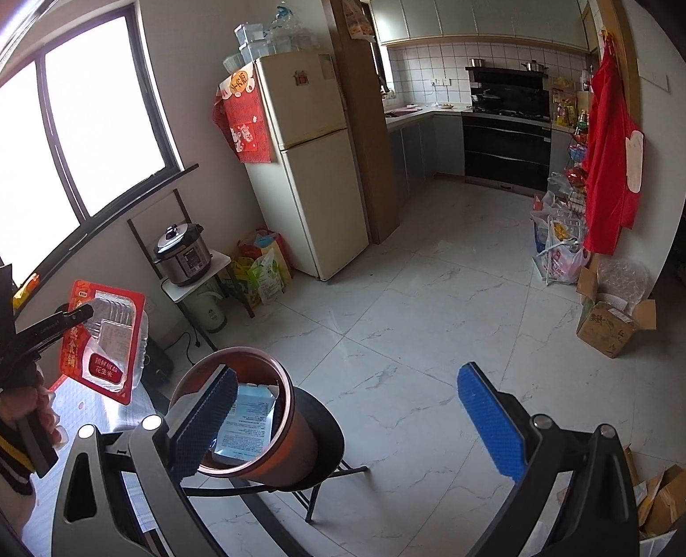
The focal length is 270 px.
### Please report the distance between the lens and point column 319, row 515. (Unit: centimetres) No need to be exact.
70

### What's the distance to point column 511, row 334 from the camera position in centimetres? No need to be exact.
114

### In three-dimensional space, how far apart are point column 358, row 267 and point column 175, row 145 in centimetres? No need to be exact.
142

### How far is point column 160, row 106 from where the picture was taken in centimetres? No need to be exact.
109

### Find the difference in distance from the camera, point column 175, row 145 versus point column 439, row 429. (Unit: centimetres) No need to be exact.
36

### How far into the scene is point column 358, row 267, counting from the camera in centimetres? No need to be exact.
179

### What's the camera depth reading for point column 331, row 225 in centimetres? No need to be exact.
159

